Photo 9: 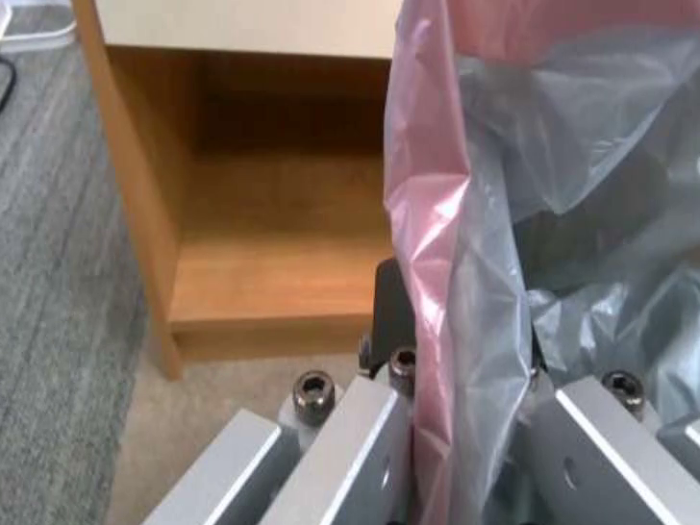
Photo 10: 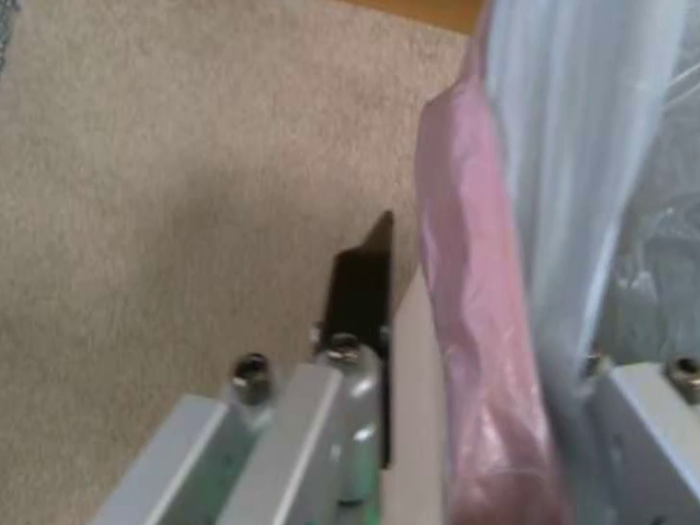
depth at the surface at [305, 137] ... 38 cm
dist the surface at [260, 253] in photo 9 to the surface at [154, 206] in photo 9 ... 12 cm
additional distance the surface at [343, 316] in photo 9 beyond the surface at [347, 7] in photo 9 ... 18 cm
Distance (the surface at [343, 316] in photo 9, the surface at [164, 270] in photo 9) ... 17 cm
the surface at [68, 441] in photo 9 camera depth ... 46 cm
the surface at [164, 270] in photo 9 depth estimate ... 43 cm
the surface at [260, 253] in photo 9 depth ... 50 cm
